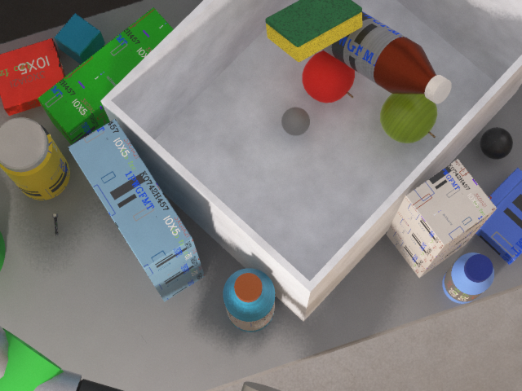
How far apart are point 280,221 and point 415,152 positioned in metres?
0.191

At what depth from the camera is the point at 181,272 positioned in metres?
1.203

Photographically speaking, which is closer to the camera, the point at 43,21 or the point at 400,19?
the point at 400,19

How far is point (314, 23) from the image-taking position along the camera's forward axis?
120.8 centimetres

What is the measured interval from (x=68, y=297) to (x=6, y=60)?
1.021 ft

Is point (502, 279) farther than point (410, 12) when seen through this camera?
No

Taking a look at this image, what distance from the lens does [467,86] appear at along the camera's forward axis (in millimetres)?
1359

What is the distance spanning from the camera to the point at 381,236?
1.300 meters

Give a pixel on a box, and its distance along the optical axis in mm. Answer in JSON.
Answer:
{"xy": [439, 217], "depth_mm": 1122}

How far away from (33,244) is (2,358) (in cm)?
25.7

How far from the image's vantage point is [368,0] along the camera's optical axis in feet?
4.559

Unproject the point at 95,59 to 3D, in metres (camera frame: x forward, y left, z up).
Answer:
(1.272, 0.197, 0.162)

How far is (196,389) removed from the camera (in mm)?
1269

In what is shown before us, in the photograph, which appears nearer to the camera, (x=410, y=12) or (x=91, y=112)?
(x=91, y=112)

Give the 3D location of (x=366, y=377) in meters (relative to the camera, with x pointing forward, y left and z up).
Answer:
(2.106, -0.209, -0.360)

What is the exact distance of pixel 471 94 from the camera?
4.449 ft

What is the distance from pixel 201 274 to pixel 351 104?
11.45 inches

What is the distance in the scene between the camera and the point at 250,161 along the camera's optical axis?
1336 millimetres
